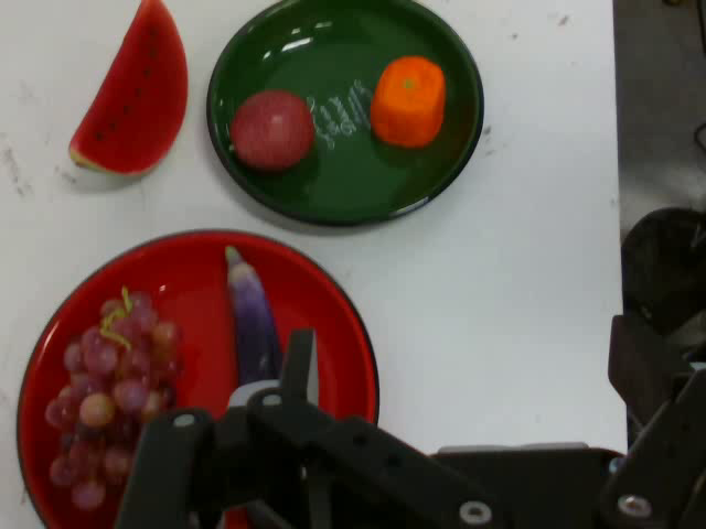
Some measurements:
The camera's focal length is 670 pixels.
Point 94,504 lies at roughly 430 mm from the camera.
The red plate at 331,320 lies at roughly 487 mm from the camera.
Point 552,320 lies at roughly 508 mm from the camera.
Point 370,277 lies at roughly 522 mm from the camera.
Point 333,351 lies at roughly 490 mm from the camera.
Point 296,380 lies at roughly 147 mm from the camera.
